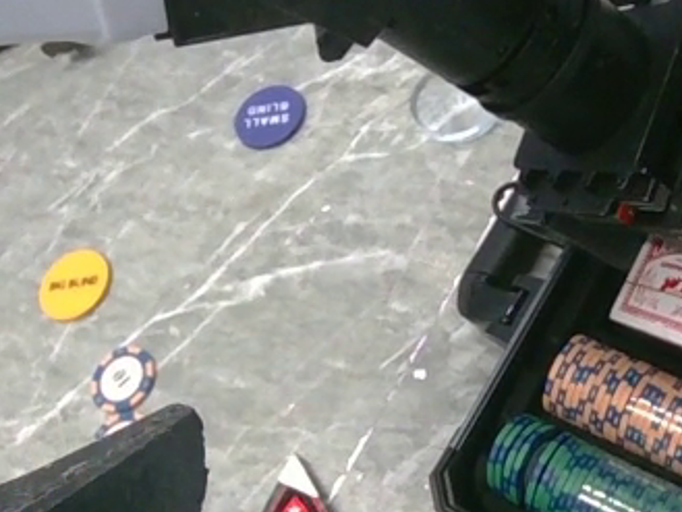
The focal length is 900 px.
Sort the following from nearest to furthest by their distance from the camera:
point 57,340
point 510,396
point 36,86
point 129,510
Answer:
point 129,510
point 510,396
point 57,340
point 36,86

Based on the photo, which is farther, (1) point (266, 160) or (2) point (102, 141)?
(2) point (102, 141)

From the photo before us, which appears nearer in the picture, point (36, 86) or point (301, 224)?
point (301, 224)

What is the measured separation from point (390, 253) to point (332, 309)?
0.149ft

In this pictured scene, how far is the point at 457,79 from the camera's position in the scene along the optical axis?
1.008 ft

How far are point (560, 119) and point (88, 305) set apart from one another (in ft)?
1.17

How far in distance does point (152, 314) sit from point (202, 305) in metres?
0.03

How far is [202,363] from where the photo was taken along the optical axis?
1.739ft

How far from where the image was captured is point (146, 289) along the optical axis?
0.57 m

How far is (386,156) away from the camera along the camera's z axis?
55.1 centimetres

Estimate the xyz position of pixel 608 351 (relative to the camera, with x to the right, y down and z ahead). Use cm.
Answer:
(12.1, 4.3, 39.2)

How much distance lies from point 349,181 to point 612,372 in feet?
0.74

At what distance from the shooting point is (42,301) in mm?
599

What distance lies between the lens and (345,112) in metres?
0.58

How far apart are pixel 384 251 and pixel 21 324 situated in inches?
9.44

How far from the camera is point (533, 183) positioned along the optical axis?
0.37 m

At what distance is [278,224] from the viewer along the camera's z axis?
55.7 centimetres

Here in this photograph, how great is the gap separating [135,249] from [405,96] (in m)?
0.19

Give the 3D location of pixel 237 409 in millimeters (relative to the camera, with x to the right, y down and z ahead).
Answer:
(-55, 85, 506)

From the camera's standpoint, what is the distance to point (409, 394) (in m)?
0.47

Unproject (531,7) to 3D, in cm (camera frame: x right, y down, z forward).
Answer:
(6.2, -8.0, 28.8)

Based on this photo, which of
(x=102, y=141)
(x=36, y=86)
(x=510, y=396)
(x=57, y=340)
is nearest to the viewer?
(x=510, y=396)

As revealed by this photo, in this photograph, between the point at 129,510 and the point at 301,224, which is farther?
the point at 301,224
